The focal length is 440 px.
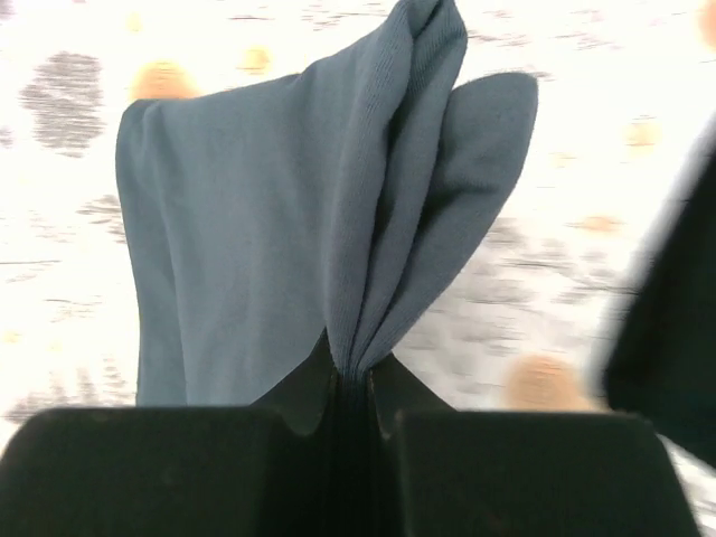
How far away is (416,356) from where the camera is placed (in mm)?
239

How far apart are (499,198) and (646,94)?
156mm

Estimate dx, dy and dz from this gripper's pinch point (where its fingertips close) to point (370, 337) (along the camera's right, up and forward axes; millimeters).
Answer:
(4, 4, -44)

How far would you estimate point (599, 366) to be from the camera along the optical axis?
22.7cm

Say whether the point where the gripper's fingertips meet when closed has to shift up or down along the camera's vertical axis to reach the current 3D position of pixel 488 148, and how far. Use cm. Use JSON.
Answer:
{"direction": "up", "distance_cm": 5.1}

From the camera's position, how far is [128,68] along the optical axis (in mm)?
244

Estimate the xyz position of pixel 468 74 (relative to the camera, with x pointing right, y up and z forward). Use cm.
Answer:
(5.6, 10.1, 22.2)

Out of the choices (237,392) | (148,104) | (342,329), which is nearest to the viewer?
(342,329)

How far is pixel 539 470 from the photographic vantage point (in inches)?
1.22

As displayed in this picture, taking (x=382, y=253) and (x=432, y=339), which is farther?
(x=432, y=339)

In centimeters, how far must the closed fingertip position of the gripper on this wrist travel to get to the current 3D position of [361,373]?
5.0

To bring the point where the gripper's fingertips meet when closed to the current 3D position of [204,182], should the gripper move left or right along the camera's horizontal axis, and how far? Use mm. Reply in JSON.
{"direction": "left", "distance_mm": 73}

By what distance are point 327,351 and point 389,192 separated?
0.04 m

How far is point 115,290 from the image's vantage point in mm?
257

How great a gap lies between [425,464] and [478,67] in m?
0.23

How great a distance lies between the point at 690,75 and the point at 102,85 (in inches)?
12.12

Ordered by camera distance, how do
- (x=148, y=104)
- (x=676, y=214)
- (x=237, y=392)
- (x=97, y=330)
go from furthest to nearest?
(x=97, y=330)
(x=148, y=104)
(x=676, y=214)
(x=237, y=392)

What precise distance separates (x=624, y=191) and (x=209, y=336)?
215 mm

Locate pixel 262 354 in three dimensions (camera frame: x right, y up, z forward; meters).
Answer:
(-0.040, -0.033, 0.183)

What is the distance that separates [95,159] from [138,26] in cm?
7.8

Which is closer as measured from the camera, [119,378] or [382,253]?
[382,253]

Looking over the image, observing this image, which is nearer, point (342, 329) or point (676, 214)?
point (342, 329)

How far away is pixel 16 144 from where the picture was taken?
0.26 metres

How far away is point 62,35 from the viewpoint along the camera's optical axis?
247 millimetres

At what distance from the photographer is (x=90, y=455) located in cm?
3.2

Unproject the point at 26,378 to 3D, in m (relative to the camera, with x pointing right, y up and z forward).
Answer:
(-0.207, -0.066, 0.271)

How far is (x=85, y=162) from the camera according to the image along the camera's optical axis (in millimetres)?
252
